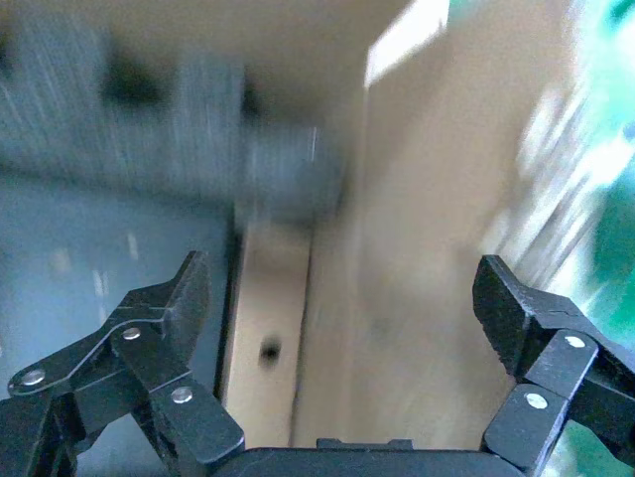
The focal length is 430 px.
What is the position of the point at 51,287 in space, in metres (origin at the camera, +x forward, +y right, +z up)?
(0.321, -0.199, -0.037)

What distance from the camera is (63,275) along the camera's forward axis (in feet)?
1.062

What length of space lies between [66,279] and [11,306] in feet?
0.134

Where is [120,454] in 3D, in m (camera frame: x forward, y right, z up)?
(0.333, -0.154, -0.168)

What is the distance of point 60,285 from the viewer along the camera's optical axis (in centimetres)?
32.3

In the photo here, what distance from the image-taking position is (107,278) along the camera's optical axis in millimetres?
333

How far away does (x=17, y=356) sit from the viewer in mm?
312

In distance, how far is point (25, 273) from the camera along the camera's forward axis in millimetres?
316

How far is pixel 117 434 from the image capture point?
33.4 centimetres

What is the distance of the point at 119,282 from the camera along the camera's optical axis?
0.335m

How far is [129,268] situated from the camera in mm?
337

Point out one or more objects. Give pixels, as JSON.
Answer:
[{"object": "box", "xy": [271, 329]}]
